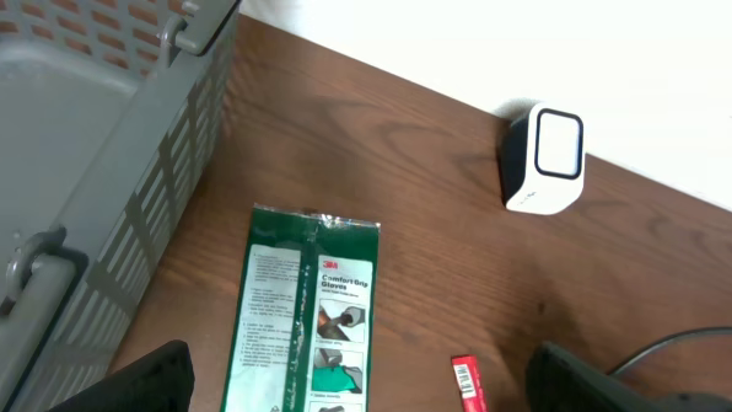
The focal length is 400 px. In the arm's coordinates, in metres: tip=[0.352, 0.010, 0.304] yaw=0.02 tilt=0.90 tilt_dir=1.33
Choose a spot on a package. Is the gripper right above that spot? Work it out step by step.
Package: pixel (295, 395)
Where the gripper would land: (250, 384)
Gap right in the picture ~ 0.043 m
Gap up in the picture ~ -0.009 m
Picture right, in the arm's axes = (cos(yaw), sin(yaw)) = (cos(0.02), sin(0.02)) = (1.000, 0.020)
Picture up, in the arm's axes = (-sin(yaw), cos(yaw)) = (-0.020, 1.000)
Move = gap right * picture right + gap up * picture up = 0.043 * (1.000, 0.020) + (-0.009) * (-0.020, 1.000) = (0.043, -0.008) m
Goal = tip + move = (0.352, 0.010) + (0.043, -0.008) = (0.395, 0.002) m
Distance to move = sqrt(0.043**2 + (-0.008)**2) = 0.044 m
Lined up (within 0.02 m)? 0.044 >= 0.02, so no
